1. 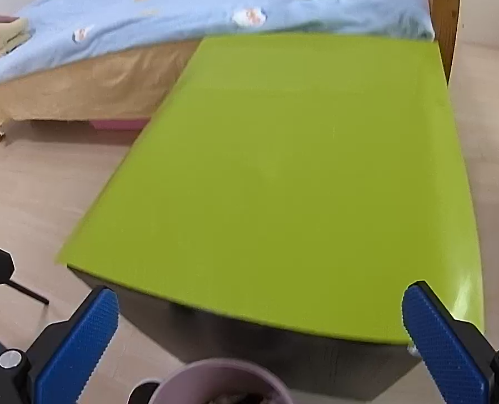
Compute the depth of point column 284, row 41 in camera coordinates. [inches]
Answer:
24.6 inches.
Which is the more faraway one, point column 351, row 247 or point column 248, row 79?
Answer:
Point column 248, row 79.
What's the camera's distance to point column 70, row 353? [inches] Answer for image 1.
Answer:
3.0 inches.
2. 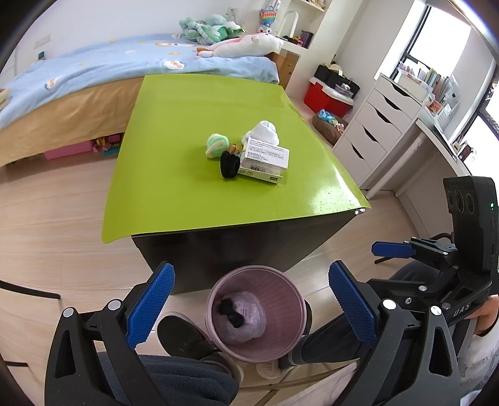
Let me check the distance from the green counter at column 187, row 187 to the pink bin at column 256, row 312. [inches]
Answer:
16.8 inches.
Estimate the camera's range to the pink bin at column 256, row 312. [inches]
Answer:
19.9 inches.
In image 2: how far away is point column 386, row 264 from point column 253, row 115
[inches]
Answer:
37.3 inches.
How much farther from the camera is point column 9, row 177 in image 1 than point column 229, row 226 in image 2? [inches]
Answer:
38.0 inches.
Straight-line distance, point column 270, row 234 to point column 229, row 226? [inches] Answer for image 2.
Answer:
3.2 inches.
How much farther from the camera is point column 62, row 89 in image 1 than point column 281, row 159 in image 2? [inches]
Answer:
27.9 inches.
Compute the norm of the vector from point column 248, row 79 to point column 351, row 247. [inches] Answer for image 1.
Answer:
13.9 inches.
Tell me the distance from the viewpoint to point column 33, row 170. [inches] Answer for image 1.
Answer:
46.7 inches.
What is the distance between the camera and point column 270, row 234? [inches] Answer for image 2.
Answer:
11.4 inches.
